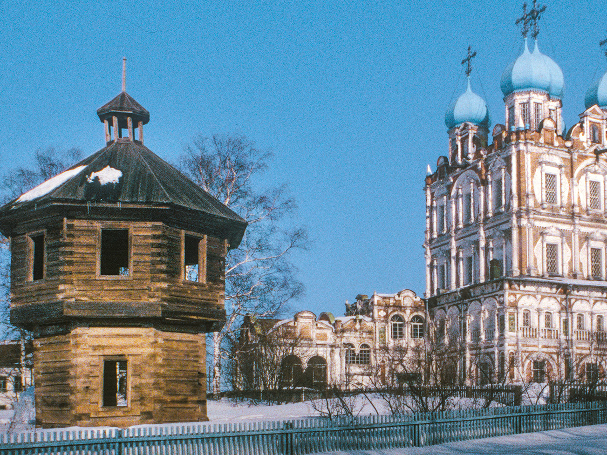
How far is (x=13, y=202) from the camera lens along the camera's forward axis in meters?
24.2

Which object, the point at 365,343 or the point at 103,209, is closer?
the point at 103,209

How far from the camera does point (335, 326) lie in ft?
167

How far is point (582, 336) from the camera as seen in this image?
4897cm

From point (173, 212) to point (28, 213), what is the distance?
3.83 m

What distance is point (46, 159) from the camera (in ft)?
115

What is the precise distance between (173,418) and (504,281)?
27.7 meters

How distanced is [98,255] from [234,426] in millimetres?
7164

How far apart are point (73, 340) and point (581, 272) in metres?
38.5

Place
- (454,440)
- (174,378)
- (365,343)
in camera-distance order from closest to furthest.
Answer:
(454,440) < (174,378) < (365,343)

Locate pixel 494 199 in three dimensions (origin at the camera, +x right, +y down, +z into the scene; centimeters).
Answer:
(1214, -180, 5441)

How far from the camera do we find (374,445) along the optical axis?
18.2 meters

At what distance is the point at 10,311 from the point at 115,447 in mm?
9601

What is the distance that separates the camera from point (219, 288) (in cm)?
2461

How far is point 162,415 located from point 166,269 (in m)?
3.85

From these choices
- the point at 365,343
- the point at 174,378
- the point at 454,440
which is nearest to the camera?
the point at 454,440

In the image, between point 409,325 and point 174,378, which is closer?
point 174,378

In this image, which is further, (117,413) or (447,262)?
(447,262)

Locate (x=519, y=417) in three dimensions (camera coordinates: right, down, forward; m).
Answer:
(5.31, 4.66, 21.04)

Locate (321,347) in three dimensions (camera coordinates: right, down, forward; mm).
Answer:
(1051, 6922, 49890)

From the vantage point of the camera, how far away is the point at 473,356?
4896 centimetres

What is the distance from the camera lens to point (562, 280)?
51264 millimetres

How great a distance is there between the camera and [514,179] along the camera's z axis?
51.9 m
